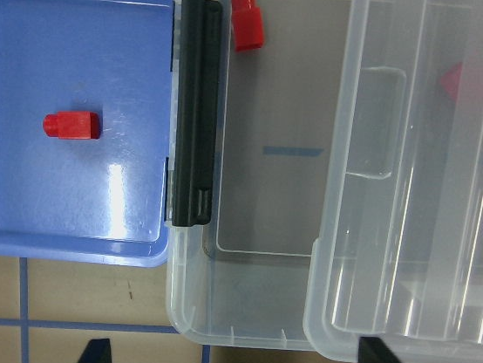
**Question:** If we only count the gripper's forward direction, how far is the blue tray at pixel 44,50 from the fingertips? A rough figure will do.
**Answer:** Roughly 0.34 m.

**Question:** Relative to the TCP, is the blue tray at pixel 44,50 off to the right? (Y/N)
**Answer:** N

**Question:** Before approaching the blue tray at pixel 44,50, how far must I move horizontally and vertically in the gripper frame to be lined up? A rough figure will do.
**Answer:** Left by 0.20 m, then up by 0.20 m.

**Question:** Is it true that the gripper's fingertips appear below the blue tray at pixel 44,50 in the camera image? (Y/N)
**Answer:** Y.

